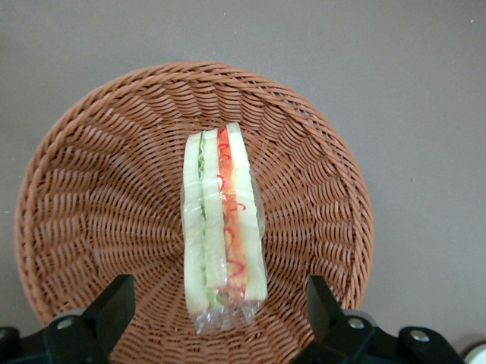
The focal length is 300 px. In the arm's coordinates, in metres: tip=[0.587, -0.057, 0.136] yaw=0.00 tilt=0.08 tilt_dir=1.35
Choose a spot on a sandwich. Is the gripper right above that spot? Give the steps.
Sandwich: at (222, 227)
Spot straight below the gripper: (223, 275)
Gap right in the picture ≈ -0.002 m
Gap up in the picture ≈ 0.025 m
Picture right, in the arm's axes = (cos(yaw), sin(yaw)) = (cos(0.00), sin(0.00)) = (1.000, 0.000)
Picture up, in the arm's axes = (-sin(yaw), cos(yaw)) = (0.000, 1.000)
Move = gap right × picture right + gap up × picture up = -0.002 × (1.000, 0.000) + 0.025 × (0.000, 1.000) = (-0.002, 0.025) m
Target = tip + move = (0.587, -0.057) + (-0.002, 0.025) = (0.585, -0.032) m
Length of the move = √((-0.002)² + 0.025²) = 0.025 m
Lined up (within 0.02 m)? 0.025 ≥ 0.02, so no
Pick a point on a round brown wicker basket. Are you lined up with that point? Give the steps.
Round brown wicker basket: at (99, 189)
Spot straight below the gripper: (223, 275)
Gap right in the picture ≈ -0.122 m
Gap up in the picture ≈ 0.040 m
Picture right, in the arm's axes = (cos(yaw), sin(yaw)) = (cos(0.00), sin(0.00)) = (1.000, 0.000)
Picture up, in the arm's axes = (-sin(yaw), cos(yaw)) = (0.000, 1.000)
Move = gap right × picture right + gap up × picture up = -0.122 × (1.000, 0.000) + 0.040 × (0.000, 1.000) = (-0.122, 0.040) m
Target = tip + move = (0.587, -0.057) + (-0.122, 0.040) = (0.465, -0.017) m
Length of the move = √((-0.122)² + 0.040²) = 0.128 m
Lined up (within 0.02 m)? 0.128 ≥ 0.02, so no
